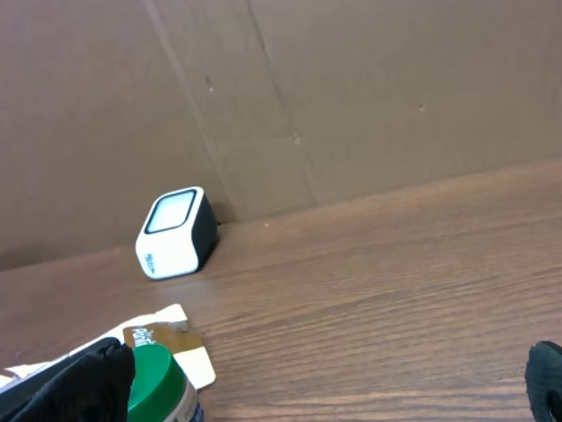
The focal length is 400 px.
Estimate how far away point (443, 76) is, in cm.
54.6
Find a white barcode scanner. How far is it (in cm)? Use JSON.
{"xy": [176, 241], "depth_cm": 54.7}
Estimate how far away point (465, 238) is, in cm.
45.3
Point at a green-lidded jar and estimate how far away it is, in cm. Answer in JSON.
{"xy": [165, 407], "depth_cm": 25.4}
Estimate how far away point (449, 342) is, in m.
0.327
